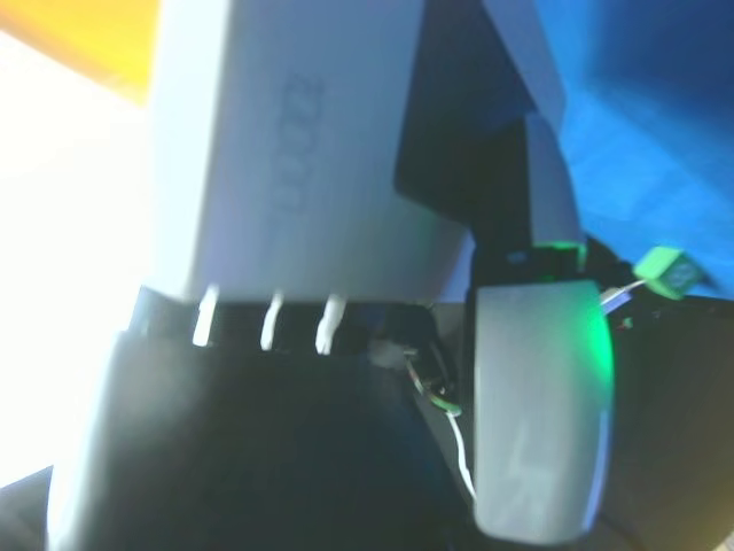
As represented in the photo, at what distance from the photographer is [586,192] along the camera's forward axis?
33.4 cm

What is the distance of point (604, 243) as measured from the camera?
1.456ft

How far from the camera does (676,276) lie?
336 millimetres
